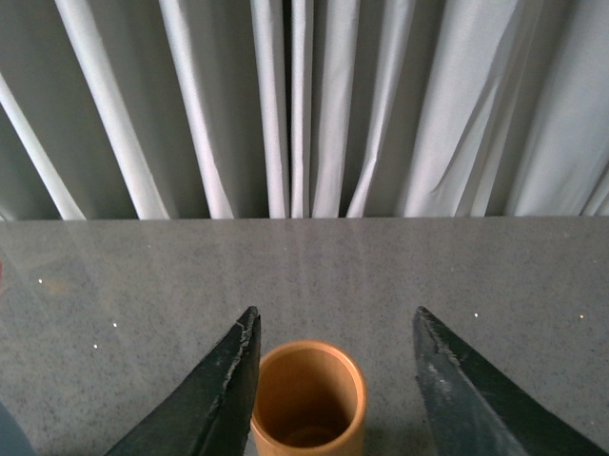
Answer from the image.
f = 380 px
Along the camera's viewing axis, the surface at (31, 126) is 545 millimeters out.
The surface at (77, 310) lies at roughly 490 millimeters from the camera.
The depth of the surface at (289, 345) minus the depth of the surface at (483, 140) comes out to -258 millimeters.
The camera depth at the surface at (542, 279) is 506 millimeters.
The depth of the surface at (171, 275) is 539 millimeters.
